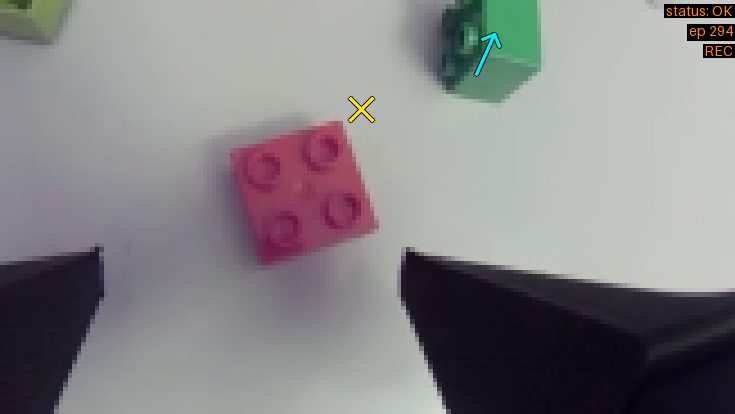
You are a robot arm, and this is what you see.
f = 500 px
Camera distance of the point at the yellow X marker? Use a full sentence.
The distance from the camera to the point at the yellow X marker comes out to 156mm.
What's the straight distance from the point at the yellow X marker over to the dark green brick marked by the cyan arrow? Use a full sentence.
The segment joining the point at the yellow X marker and the dark green brick marked by the cyan arrow has a length of 48mm.
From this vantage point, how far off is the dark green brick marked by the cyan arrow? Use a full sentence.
The dark green brick marked by the cyan arrow sits 134mm from the camera.
